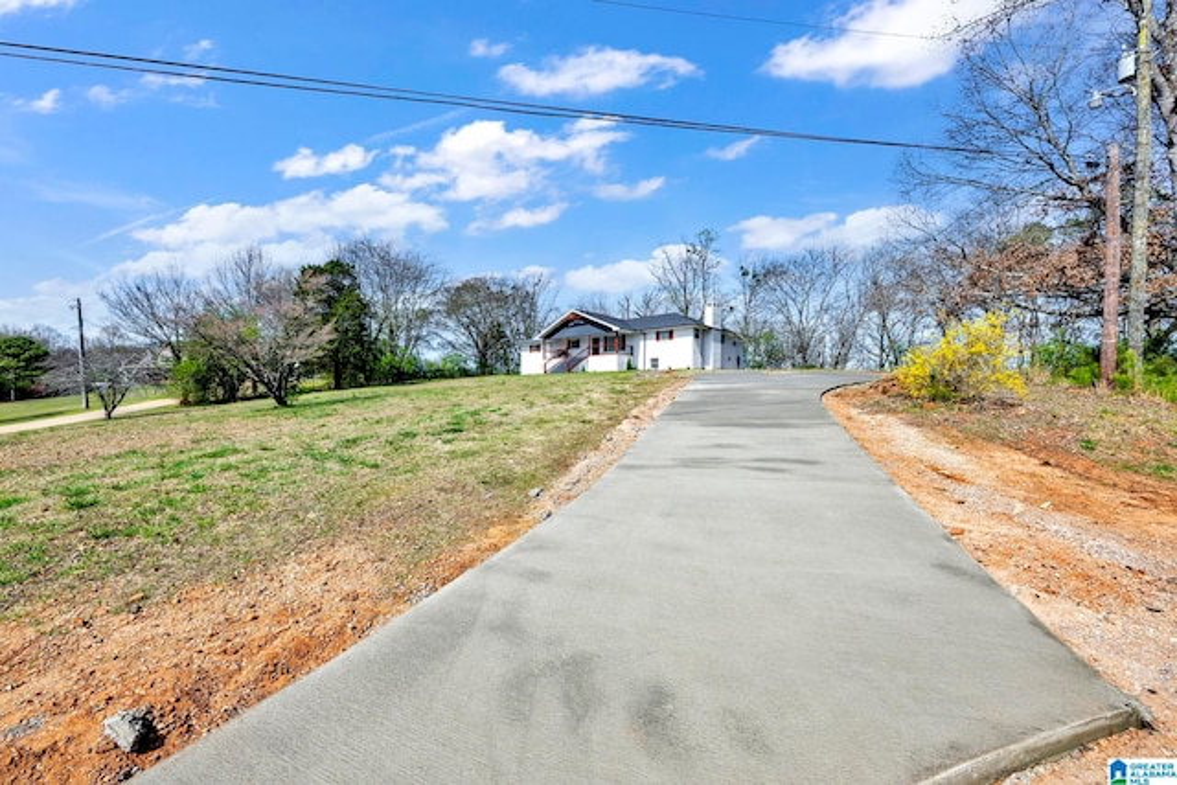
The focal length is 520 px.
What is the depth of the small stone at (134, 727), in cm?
197.1
